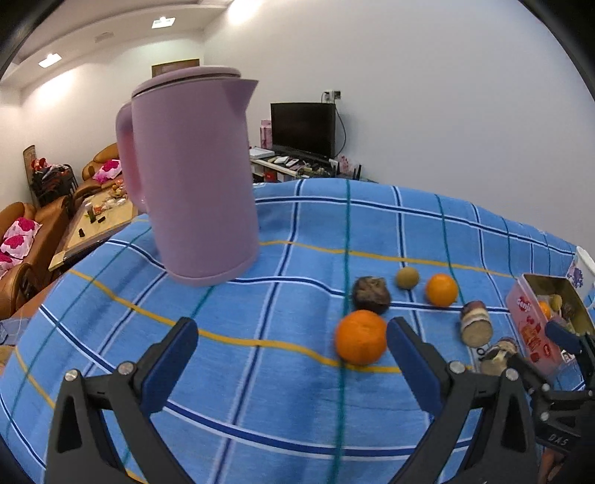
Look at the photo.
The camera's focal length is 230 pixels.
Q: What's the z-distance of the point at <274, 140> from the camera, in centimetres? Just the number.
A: 202.6
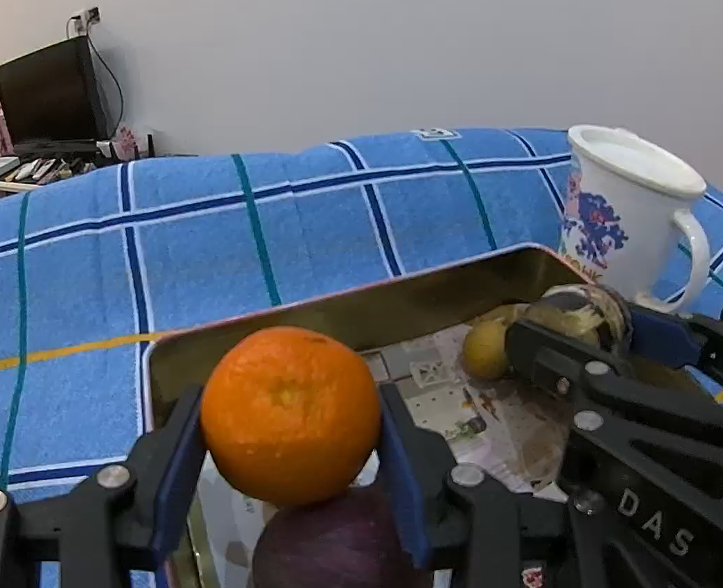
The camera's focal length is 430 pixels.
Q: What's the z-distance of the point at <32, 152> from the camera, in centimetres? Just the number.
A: 146.8
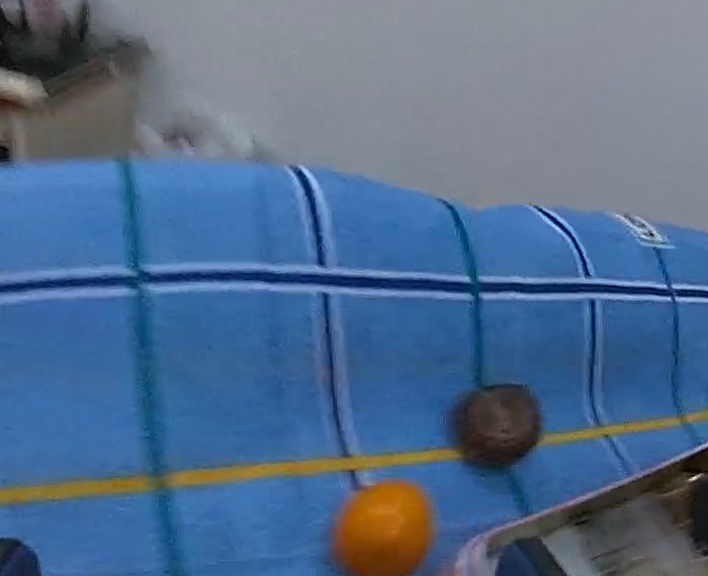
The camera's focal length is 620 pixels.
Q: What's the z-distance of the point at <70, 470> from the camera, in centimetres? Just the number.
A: 20.8
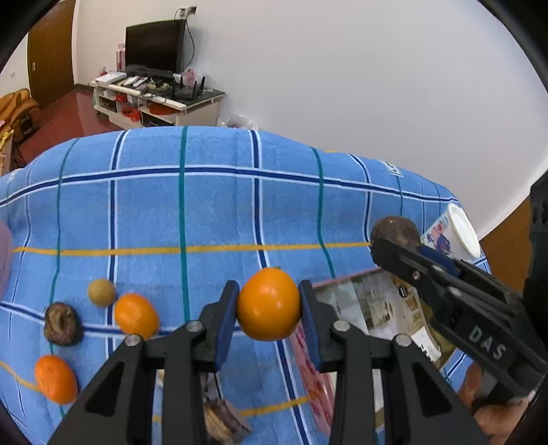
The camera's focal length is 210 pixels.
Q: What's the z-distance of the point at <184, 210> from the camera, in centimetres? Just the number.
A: 19.7
